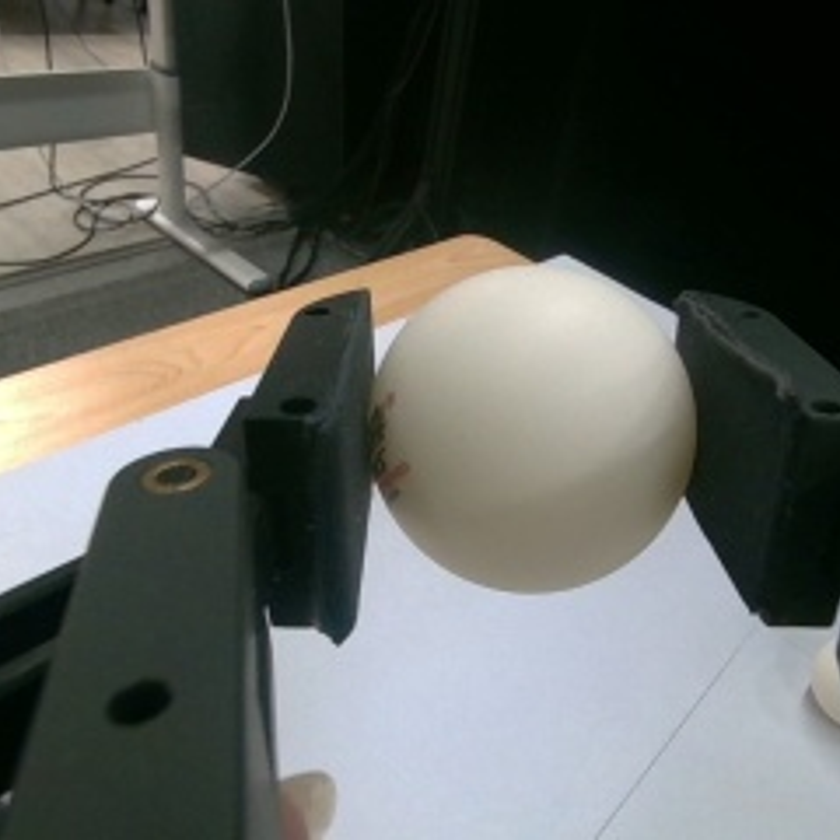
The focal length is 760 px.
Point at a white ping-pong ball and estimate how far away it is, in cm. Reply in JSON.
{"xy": [533, 421], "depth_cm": 9.5}
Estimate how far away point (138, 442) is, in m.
0.392
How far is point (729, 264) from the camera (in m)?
1.291
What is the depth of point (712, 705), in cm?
33.0
